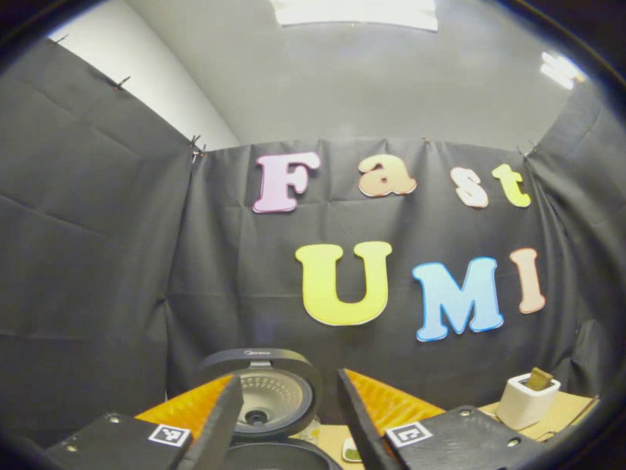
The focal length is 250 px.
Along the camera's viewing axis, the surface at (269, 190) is 99.7 cm out.
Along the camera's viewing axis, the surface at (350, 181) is 95.9 cm out.
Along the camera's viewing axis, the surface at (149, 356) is 61.2 cm out.
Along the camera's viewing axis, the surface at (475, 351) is 60.9 cm out.
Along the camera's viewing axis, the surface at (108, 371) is 43.7 cm out.
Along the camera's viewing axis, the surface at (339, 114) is 225.4 cm out.
